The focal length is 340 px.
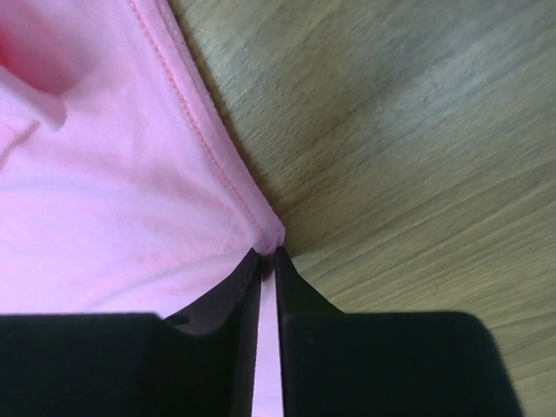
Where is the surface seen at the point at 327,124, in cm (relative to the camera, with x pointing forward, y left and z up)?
(11.7, -1.6, 2.9)

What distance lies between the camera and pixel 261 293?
0.158 meters

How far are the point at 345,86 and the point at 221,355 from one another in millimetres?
87

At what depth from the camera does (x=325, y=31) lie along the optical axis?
10.2 cm

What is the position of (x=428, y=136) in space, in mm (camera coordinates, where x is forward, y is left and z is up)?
(115, -50, 25)

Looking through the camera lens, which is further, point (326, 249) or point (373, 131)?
point (326, 249)

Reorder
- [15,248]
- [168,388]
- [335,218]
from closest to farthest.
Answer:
[168,388] < [335,218] < [15,248]

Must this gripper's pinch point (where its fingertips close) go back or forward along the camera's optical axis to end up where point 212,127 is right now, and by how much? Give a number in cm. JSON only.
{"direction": "back", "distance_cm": 2.9}

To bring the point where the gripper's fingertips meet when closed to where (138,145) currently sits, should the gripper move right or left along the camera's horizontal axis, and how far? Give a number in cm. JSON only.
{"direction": "left", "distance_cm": 4.7}

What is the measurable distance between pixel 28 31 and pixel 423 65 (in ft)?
0.416

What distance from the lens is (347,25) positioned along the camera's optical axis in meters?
0.100

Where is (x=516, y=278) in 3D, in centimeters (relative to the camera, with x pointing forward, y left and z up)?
(14.3, -10.0, -2.8)

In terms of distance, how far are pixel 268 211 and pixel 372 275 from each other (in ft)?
0.182

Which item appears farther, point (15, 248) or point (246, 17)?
point (15, 248)

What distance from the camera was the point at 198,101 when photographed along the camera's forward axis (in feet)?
0.379

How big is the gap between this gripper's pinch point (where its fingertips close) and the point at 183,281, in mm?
45

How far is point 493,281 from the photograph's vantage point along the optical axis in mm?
145

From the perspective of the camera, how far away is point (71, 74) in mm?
117

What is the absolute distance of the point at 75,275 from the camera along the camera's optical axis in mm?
171

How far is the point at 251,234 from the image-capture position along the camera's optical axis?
14.2 centimetres

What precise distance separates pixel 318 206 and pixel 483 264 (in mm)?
74

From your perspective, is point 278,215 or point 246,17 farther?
point 278,215

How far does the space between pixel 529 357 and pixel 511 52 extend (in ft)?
0.489

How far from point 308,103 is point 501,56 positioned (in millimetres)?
58

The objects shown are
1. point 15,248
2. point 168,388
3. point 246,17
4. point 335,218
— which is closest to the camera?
point 168,388

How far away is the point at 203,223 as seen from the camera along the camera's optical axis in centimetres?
14.2

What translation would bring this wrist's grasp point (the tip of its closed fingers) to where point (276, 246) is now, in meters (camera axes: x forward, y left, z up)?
(-0.004, -0.004, 0.004)
